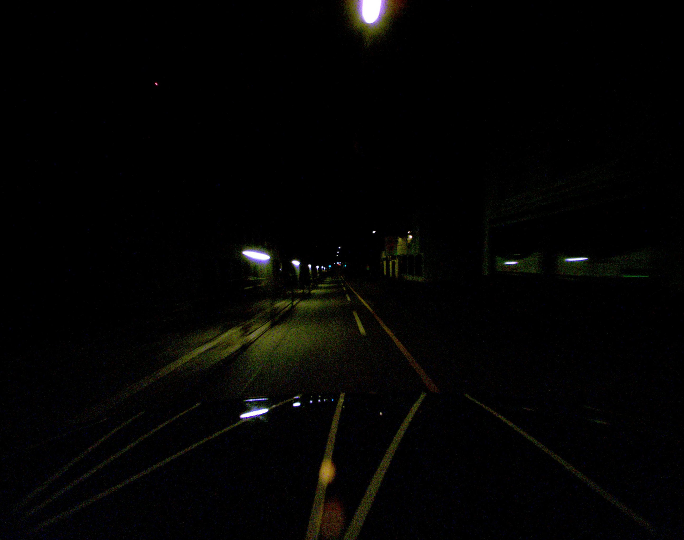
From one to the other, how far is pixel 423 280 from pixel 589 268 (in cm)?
1504

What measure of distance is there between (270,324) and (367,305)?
4.66 meters

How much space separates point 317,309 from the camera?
10344 mm

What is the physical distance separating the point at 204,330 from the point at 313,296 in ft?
27.8

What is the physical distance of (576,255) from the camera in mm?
8491

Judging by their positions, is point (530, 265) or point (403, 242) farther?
point (403, 242)

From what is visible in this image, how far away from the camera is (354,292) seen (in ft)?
54.5

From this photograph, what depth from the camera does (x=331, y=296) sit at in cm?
1494

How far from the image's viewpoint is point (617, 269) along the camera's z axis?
7.18m

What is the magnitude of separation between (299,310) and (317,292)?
780 cm

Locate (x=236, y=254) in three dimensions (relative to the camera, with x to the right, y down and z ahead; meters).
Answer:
(-12.89, -2.24, 29.05)

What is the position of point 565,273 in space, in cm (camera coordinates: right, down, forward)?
(816, 1, 881)

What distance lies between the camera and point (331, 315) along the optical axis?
872 centimetres

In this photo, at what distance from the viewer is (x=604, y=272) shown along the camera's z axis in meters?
7.50

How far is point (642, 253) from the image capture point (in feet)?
21.5

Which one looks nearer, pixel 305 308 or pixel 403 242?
pixel 305 308

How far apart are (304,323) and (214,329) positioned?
2.61 metres

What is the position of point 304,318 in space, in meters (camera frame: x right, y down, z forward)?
(-1.41, 1.63, 8.64)

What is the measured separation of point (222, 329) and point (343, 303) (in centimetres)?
590

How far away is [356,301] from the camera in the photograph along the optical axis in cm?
1226
